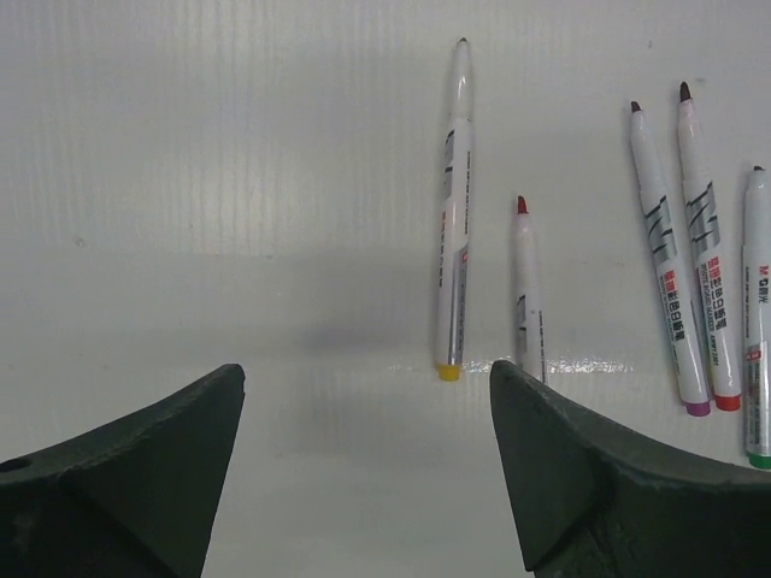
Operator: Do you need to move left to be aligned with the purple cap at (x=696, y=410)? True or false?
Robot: false
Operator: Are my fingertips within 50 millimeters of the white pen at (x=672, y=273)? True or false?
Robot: false
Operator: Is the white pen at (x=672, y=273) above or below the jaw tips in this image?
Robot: above
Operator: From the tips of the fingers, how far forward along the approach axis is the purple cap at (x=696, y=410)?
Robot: approx. 0.5 inches
